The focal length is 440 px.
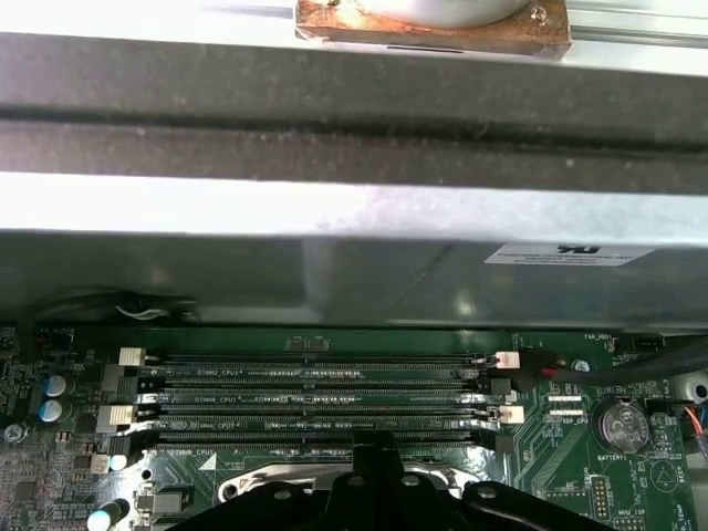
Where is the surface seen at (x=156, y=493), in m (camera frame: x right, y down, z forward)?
(-0.073, 0.082, 0.158)

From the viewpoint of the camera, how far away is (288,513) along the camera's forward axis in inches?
3.51

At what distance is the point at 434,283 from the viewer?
115 mm

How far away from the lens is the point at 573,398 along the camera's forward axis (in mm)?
187

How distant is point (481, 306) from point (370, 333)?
0.176ft

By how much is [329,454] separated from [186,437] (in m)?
0.06

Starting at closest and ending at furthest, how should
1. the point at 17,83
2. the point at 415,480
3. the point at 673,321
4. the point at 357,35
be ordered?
the point at 17,83 < the point at 415,480 < the point at 673,321 < the point at 357,35

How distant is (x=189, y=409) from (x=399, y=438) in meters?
0.08

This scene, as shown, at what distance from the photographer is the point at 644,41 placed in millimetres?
265

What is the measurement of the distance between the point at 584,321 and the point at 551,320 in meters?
0.01

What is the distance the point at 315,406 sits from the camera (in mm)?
176

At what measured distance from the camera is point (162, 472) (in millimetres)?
166

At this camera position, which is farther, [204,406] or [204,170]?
[204,406]

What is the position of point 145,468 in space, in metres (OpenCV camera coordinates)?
(-0.080, 0.076, 0.166)

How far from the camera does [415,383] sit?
181mm

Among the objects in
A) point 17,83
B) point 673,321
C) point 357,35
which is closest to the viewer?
point 17,83

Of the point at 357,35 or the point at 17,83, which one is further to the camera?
the point at 357,35

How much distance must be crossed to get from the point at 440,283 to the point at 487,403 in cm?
8.4

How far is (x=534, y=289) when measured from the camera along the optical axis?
0.390ft

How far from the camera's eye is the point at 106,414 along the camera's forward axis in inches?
6.49

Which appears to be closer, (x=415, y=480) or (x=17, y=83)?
(x=17, y=83)

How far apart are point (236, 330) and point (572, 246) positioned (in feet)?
0.52

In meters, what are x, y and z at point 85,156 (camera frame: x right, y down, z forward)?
(-0.024, -0.010, 0.038)
